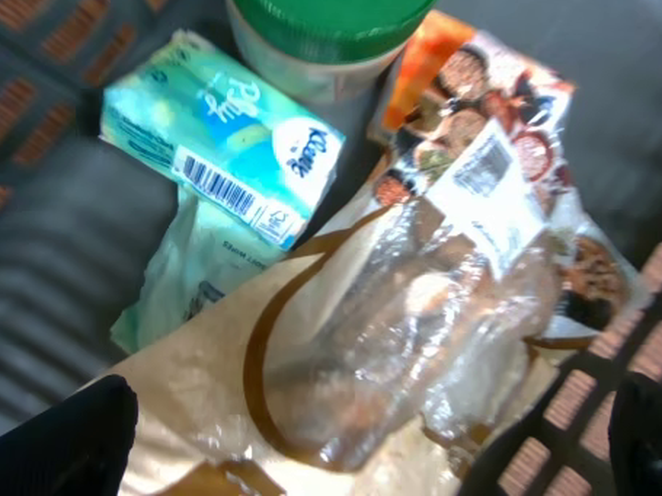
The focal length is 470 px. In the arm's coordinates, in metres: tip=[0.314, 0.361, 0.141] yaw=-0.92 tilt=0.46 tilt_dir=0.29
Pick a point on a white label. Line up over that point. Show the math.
White label: pixel (482, 197)
Where the gripper would land: (318, 325)
Gap right in the picture ≈ 0.057 m
Gap up in the picture ≈ 0.046 m
Picture right, in the arm's axes = (cos(yaw), sin(yaw)) = (cos(-0.92), sin(-0.92)) = (0.606, -0.796)
Picture up, in the arm's axes = (-sin(yaw), cos(yaw)) = (0.796, 0.606)
Move = gap right × picture right + gap up × picture up = 0.057 × (0.606, -0.796) + 0.046 × (0.796, 0.606) = (0.071, -0.017) m
Target = tip + move = (0.314, 0.361) + (0.071, -0.017) = (0.385, 0.344) m
Distance to move = √(0.071² + (-0.017)²) = 0.073 m
Lined up before the move (within 0.02 m)? 0.073 ≥ 0.02, so no
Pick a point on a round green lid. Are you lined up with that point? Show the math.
Round green lid: pixel (333, 16)
Where the gripper would land: (318, 325)
Gap right in the picture ≈ 0.000 m
Gap up in the picture ≈ 0.092 m
Picture right, in the arm's axes = (cos(yaw), sin(yaw)) = (cos(-0.92), sin(-0.92)) = (0.606, -0.796)
Picture up, in the arm's axes = (-sin(yaw), cos(yaw)) = (0.796, 0.606)
Move = gap right × picture right + gap up × picture up = 0.000 × (0.606, -0.796) + 0.092 × (0.796, 0.606) = (0.073, 0.056) m
Target = tip + move = (0.314, 0.361) + (0.073, 0.056) = (0.387, 0.417) m
Distance to move = √(0.073² + 0.056²) = 0.092 m
Lined up (within 0.02 m)? 0.092 ≥ 0.02, so no
